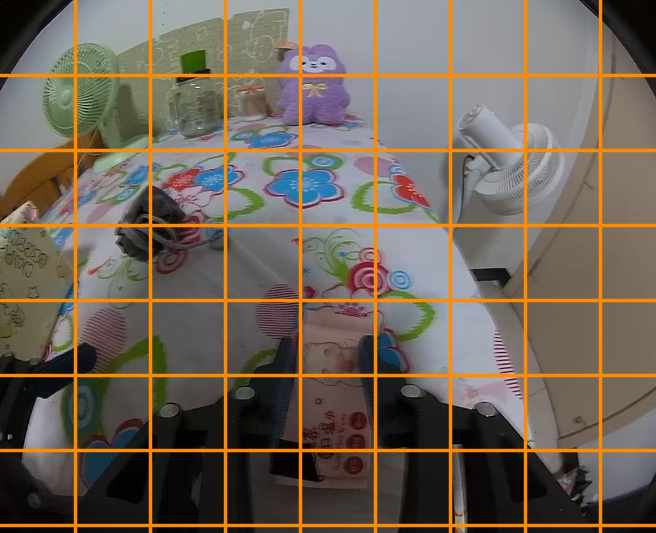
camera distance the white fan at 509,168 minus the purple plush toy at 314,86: 62mm
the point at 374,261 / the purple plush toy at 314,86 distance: 394mm
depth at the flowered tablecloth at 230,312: 146mm
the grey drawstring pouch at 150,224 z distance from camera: 156mm
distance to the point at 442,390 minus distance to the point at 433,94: -355mm
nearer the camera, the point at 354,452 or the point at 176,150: the point at 354,452
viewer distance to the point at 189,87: 316mm
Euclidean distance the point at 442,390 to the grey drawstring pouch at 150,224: 225mm
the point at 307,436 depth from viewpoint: 96mm
